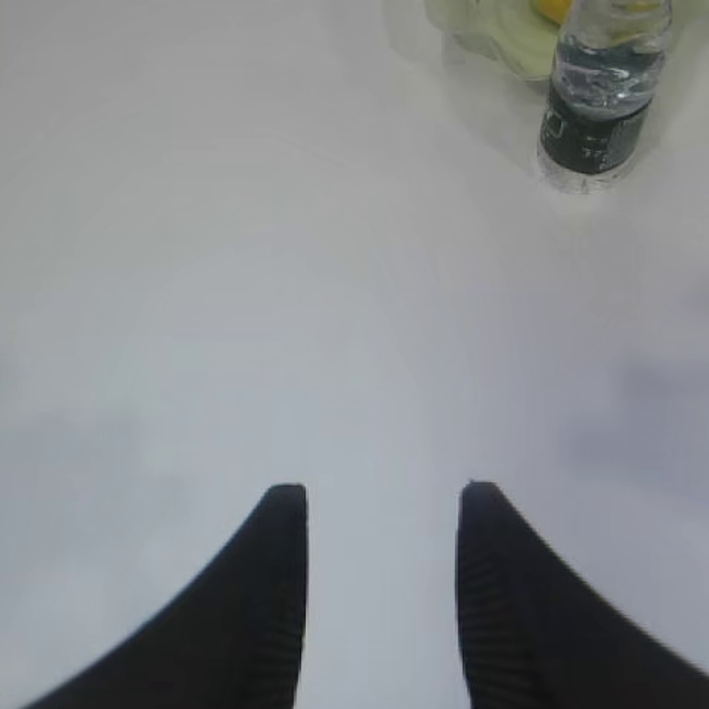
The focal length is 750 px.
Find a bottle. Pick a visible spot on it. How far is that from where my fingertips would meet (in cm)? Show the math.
Where the fingertips would meet: pixel (384, 537), depth ≈ 12.0 cm
Bottle: pixel (609, 54), depth ≈ 39.3 cm
Forward = object depth - fingertip depth = 39.3 - 12.0 = 27.3 cm
Right of the fingertips ≈ 12.2 cm
Down from the fingertips ≈ -18.1 cm
Distance = √(forward² + right² + down²) = √(27.3² + 12.2² + (-18.1)²) = 35.0 cm
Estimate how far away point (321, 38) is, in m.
0.568
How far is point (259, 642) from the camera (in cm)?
7.7
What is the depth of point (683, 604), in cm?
39.6
